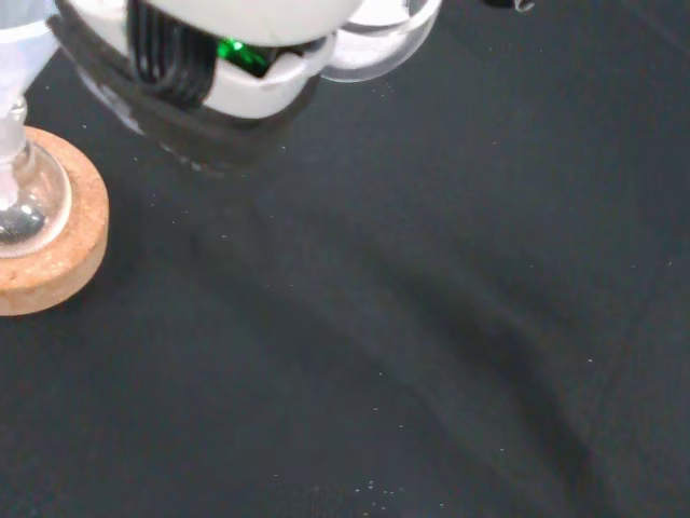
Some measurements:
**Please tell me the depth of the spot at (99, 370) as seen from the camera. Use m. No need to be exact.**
0.28 m.

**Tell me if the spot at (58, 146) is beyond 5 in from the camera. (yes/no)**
Yes.

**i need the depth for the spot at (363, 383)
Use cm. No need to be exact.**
32 cm.

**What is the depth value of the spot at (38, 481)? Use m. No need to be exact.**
0.26 m.

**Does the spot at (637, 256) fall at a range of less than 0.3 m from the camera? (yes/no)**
No.

